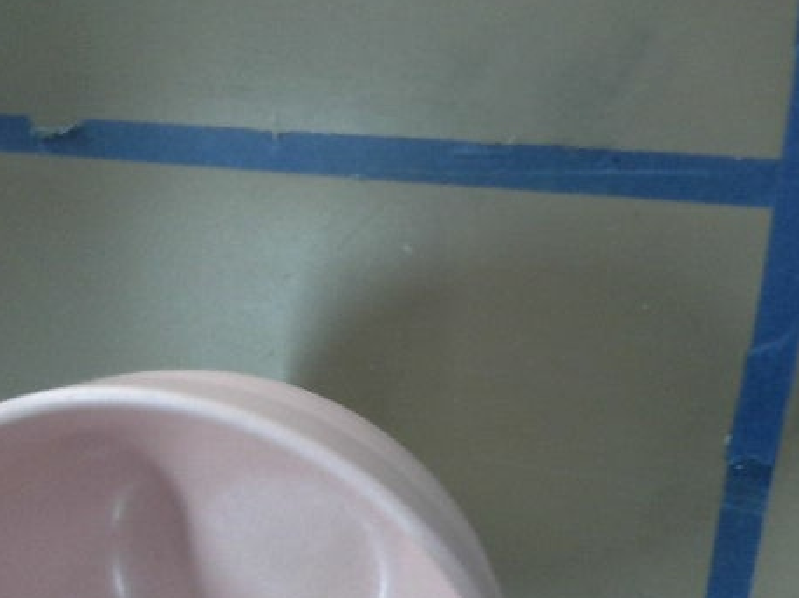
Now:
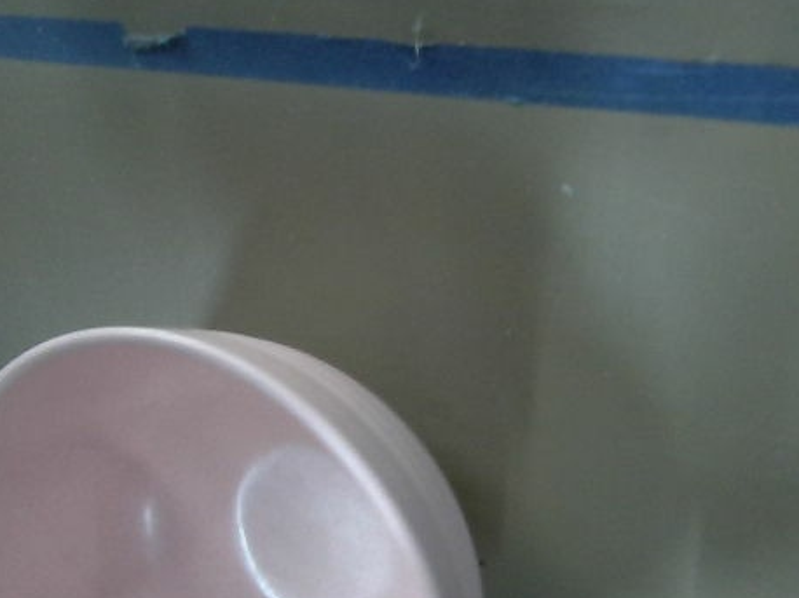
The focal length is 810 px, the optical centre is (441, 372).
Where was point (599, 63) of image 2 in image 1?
[423, 145]
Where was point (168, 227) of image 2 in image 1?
[81, 289]
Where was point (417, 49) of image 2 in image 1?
[275, 136]
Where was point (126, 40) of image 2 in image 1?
[33, 131]
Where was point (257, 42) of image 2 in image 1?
[143, 131]
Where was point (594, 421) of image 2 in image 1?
[448, 440]
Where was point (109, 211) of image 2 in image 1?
[30, 277]
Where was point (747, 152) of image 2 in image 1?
[547, 215]
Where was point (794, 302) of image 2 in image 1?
[597, 336]
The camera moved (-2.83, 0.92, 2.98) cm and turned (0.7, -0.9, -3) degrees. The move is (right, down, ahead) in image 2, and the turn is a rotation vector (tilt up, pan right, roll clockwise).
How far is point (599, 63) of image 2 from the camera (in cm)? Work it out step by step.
Same point in image 1: (423, 145)
Lens distortion: small
Without the rotation = (423, 145) rotated by (-0.7, 0.9, 3) degrees = (447, 155)
Parallax in x = 447 - 599 = -152 px
Pixels from centre = 447 - 441 = 6 px
Depth = (focal length × move right - pixels from centre × move ahead) / parallax = (810 × (-2.83) - 6 × 2.98) / (-152) = (-2292.3 - 17.88) / (-152) = -2310.18 / (-152) = 15.2 cm
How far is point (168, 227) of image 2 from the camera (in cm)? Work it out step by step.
Same point in image 1: (81, 289)
Lens distortion: small
Without the rotation = (81, 289) rotated by (-0.7, 0.9, 3) degrees = (101, 281)
Parallax in x = 101 - 168 = -67 px
Pixels from centre = 101 - 441 = -340 px
Depth = (focal length × move right - pixels from centre × move ahead) / parallax = (810 × (-2.83) - (-340) × 2.98) / (-67) = (-2292.3 - (-1013.2)) / (-67) = -1279.1 / (-67) = 19.1 cm
